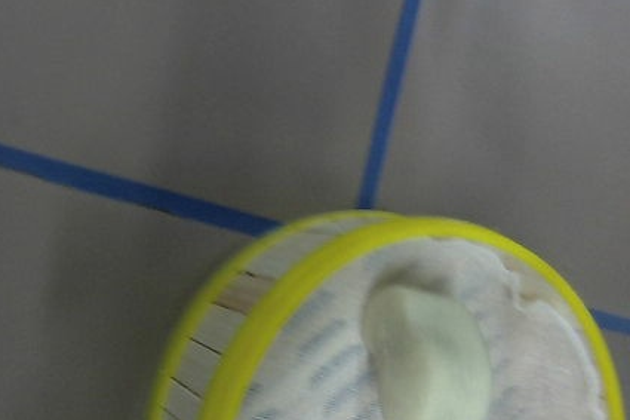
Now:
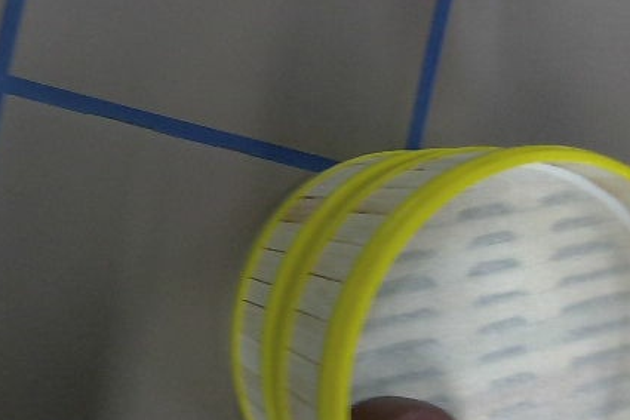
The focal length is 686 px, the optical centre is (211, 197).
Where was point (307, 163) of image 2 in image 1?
[243, 225]
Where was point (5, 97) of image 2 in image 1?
out of view
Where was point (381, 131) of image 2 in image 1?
[331, 183]
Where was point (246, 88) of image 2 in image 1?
[166, 125]
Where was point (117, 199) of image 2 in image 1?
out of view
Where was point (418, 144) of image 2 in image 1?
[374, 200]
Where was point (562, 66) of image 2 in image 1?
[533, 109]
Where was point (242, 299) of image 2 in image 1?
[153, 404]
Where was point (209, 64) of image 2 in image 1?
[118, 92]
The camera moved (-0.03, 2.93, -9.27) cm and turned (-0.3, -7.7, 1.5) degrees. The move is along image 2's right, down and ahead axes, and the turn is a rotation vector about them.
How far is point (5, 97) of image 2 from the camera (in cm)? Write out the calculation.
Same point in image 1: out of view, so can't triangulate
Depth ~ 36.3 cm
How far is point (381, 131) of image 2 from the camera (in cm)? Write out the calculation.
Same point in image 1: (331, 183)
Lens distortion: small
Without the rotation = (331, 183) rotated by (0.3, 7.7, -1.5) degrees = (428, 174)
Disparity in x = 428 - 381 = 47 px
Pixels from centre = 428 - 211 = 217 px
Depth = (focal length * move right - pixels from centre * move ahead) / disparity = (686 * (-0.03) - 217 * (-9.27)) / 47 = (-20.58 - (-2011.59)) / 47 = 1991.01 / 47 = 42.4 cm
